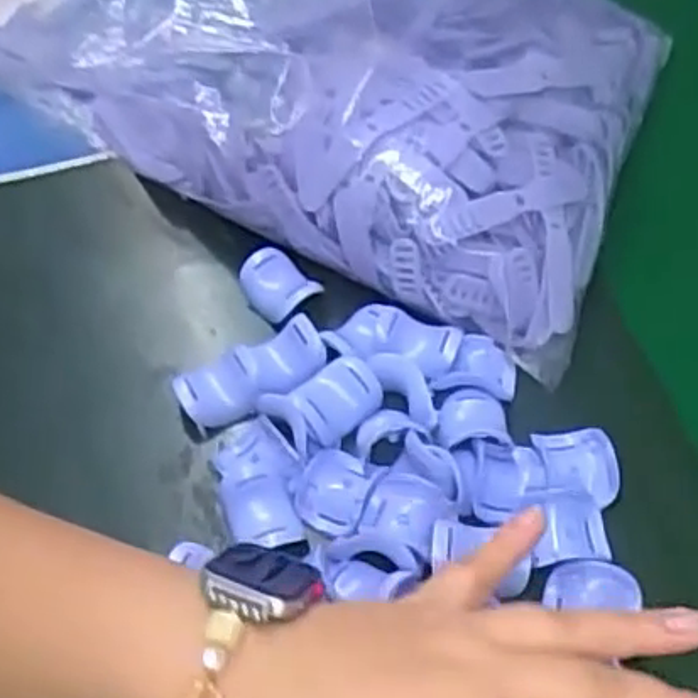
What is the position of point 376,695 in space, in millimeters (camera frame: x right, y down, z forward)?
(8, 102, 284)

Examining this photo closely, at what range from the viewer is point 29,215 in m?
0.550

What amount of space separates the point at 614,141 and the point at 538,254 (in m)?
0.100

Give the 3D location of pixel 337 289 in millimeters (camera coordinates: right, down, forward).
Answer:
(-6, -29, 483)

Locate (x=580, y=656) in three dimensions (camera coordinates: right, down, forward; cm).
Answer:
(7.5, 10.0, 31.4)

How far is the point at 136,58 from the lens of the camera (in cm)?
54.3

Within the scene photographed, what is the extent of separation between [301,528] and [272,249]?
153mm

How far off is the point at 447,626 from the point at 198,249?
27.7 centimetres

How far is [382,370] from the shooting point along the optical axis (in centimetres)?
43.2

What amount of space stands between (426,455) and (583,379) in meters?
0.102

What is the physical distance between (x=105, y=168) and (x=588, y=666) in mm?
382

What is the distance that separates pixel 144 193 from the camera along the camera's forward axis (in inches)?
21.33

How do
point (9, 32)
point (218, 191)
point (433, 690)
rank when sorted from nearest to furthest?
point (433, 690) → point (218, 191) → point (9, 32)

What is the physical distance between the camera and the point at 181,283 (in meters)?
0.510

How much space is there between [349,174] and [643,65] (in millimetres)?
235

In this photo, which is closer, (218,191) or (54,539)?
(54,539)

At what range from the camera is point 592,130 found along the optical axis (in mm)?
499

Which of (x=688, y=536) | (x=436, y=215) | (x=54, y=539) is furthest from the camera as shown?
(x=436, y=215)

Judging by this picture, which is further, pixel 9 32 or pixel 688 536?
pixel 9 32

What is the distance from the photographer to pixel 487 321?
459 millimetres

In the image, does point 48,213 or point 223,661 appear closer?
point 223,661

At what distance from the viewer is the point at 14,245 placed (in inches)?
21.28

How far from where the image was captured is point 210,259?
51.7 centimetres
